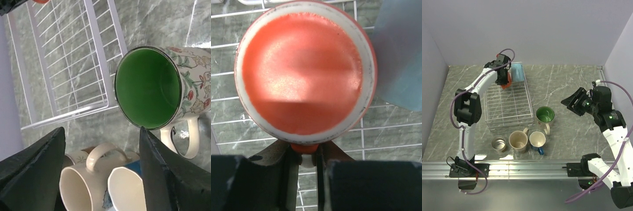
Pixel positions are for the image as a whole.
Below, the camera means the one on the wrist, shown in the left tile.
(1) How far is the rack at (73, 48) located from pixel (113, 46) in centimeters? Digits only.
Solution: 13.2
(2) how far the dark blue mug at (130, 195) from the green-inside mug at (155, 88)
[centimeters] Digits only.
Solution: 16.3
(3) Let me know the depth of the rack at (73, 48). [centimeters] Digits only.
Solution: 57.3
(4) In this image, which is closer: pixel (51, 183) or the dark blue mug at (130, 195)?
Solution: pixel (51, 183)
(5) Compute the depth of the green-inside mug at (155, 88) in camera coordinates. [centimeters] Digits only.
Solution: 38.3
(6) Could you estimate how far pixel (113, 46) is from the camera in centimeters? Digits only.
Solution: 47.7
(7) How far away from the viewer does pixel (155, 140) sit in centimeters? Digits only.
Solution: 12.0
